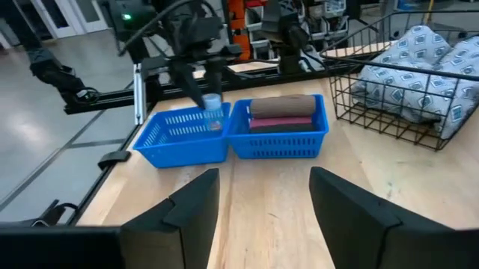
With the small white bottle as the goal, is the required motion of the brown roll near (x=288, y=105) to the left or to the right in the image?
Answer:
left
Does forward motion of 60 cm put the gripper's fingertips on the near side of the point level with the brown roll? (Y/N)
Answer:
N
